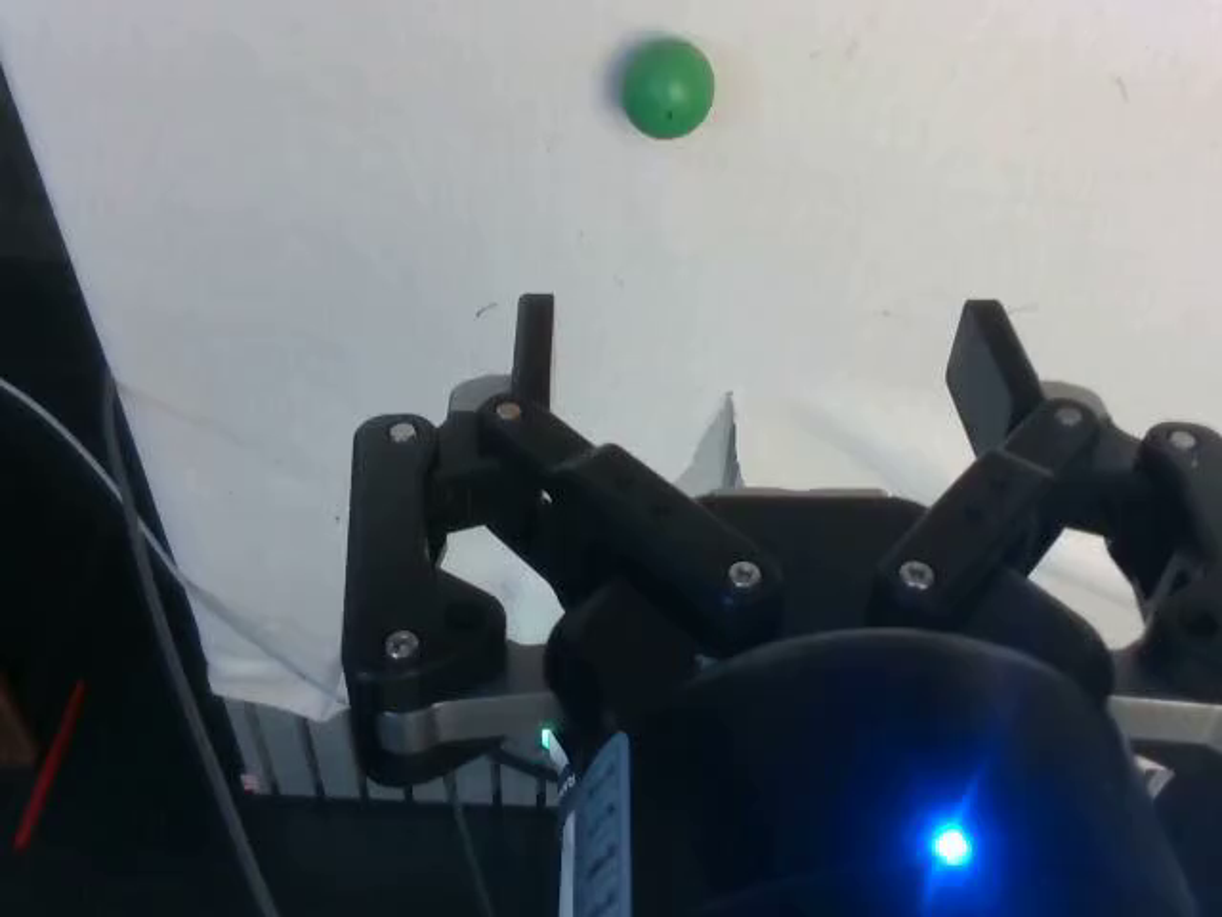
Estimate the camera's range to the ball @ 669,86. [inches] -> 20.3 inches
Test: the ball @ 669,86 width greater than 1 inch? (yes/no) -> yes
